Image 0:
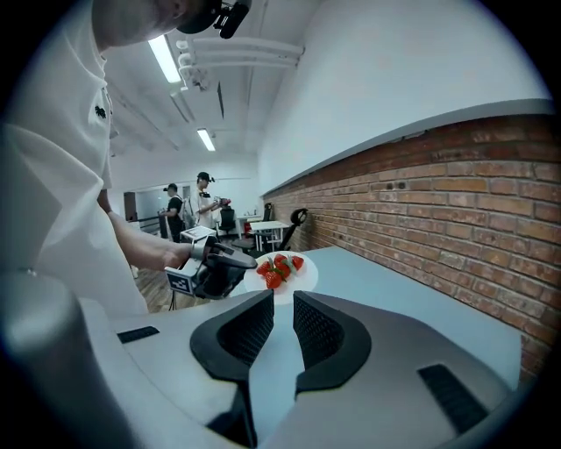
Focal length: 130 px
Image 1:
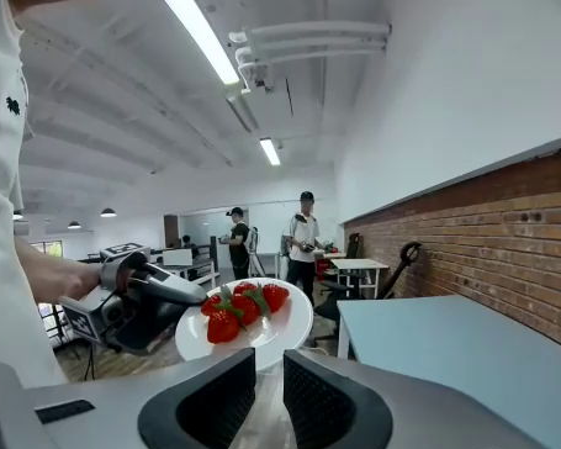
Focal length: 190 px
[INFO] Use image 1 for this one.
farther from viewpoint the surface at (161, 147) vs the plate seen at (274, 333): surface at (161, 147)
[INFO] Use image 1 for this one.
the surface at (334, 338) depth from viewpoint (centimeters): 173
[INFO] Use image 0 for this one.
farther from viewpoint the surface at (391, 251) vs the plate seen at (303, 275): surface at (391, 251)
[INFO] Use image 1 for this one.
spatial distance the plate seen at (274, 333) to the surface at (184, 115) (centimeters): 391
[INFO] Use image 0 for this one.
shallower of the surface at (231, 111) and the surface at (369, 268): surface at (369, 268)
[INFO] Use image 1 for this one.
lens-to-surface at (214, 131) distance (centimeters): 365
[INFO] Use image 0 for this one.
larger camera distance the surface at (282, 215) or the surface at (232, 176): surface at (232, 176)
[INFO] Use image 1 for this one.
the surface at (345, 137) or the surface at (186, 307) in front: surface at (186, 307)
